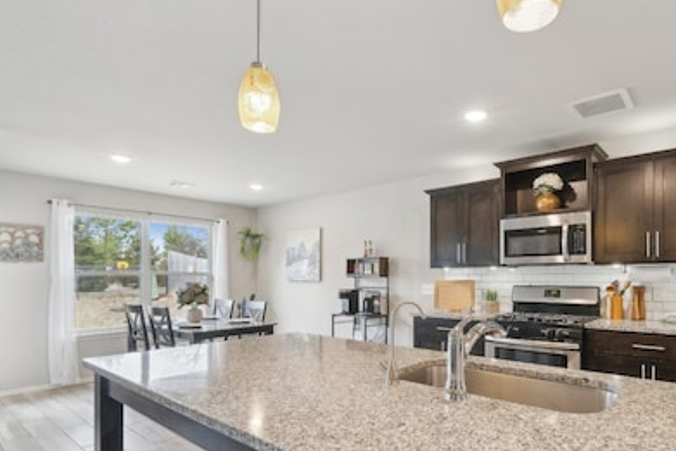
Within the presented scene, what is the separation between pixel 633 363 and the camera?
253cm

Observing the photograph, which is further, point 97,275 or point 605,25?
point 97,275

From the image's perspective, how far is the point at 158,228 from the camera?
248 inches

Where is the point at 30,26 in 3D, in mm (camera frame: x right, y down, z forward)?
(-1366, -874, 2348)

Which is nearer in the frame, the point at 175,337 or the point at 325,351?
the point at 325,351

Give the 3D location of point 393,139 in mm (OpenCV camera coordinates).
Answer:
(490, -685, 3617)

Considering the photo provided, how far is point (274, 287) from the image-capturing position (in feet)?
22.2

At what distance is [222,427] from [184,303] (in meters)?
3.80

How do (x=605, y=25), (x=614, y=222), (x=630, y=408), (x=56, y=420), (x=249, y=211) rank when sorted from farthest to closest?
1. (x=249, y=211)
2. (x=56, y=420)
3. (x=614, y=222)
4. (x=605, y=25)
5. (x=630, y=408)

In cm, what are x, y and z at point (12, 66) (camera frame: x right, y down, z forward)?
(-171, -82, 276)

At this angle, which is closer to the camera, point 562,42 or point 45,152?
point 562,42

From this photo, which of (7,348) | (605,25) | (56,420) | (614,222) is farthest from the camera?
(7,348)

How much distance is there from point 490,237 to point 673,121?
1.62 metres

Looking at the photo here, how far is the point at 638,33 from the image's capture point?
1.96 metres

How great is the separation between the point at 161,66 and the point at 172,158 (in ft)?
6.38

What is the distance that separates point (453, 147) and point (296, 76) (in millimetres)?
1682

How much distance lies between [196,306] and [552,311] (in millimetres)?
3521

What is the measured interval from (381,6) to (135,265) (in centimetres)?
514

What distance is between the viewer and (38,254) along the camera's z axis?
17.4ft

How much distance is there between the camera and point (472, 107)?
115 inches

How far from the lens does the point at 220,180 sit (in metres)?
5.36

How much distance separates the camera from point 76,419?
13.0 feet

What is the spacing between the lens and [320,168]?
4.63 m
